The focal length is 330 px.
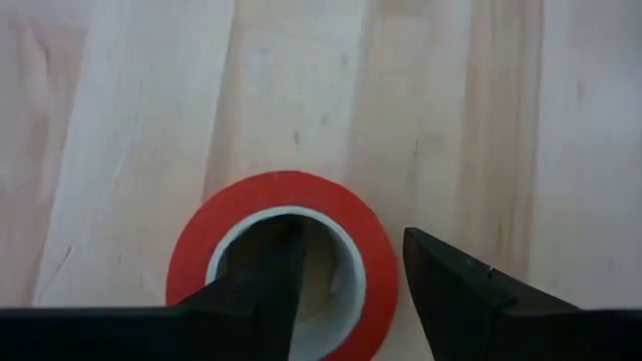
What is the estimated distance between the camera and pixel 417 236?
0.317ft

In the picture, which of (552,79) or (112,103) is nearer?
(112,103)

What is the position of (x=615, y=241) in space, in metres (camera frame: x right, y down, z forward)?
(0.131, 0.026, 0.144)

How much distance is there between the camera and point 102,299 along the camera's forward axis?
4.04 inches

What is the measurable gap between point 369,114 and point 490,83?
5.6 centimetres

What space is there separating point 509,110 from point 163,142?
137 mm

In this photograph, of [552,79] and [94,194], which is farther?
[552,79]

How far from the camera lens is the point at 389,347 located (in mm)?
120

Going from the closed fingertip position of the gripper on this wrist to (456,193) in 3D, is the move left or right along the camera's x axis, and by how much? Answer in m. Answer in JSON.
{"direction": "right", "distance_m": 0.043}

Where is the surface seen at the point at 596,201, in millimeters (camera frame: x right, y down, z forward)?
(122, 8, 143)

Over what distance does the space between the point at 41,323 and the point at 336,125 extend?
100mm

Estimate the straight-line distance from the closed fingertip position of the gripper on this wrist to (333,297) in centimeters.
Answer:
2.2

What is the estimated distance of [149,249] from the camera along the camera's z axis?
0.106 meters

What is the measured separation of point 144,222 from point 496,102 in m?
0.143

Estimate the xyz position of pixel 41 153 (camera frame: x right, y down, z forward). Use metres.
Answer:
(-0.089, -0.010, 0.102)

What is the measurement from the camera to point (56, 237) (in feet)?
0.332

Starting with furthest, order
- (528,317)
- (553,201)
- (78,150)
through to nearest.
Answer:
(553,201) > (78,150) > (528,317)

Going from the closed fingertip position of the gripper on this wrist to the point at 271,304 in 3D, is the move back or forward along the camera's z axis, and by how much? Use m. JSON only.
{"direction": "back", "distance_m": 0.041}

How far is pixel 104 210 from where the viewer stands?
104 mm

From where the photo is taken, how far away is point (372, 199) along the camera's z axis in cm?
12.3

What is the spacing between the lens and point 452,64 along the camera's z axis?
133mm

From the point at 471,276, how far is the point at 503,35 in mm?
117

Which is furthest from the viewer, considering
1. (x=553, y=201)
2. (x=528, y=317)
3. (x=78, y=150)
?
(x=553, y=201)

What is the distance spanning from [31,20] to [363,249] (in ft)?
0.419

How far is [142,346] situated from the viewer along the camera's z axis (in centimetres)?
3.6

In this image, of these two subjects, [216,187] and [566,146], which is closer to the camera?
[216,187]

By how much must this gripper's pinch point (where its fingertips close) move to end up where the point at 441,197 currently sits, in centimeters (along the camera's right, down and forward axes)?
(3.7, -1.4, 1.9)
